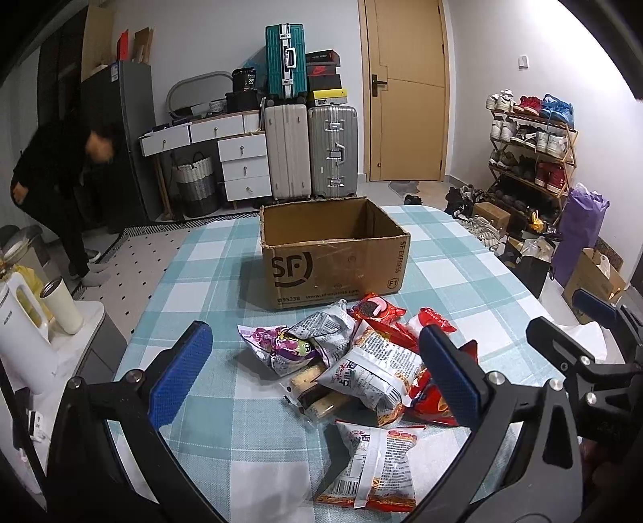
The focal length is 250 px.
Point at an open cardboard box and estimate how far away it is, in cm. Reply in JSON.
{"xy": [334, 258], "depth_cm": 36.3}
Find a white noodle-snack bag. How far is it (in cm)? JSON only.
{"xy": [374, 463], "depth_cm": 15.6}
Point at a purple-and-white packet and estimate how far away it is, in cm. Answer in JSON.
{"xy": [277, 342], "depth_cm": 27.7}
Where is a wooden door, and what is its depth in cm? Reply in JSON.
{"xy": [406, 89], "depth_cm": 211.9}
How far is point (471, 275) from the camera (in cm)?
45.3
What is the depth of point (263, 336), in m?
0.289
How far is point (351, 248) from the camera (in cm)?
35.8
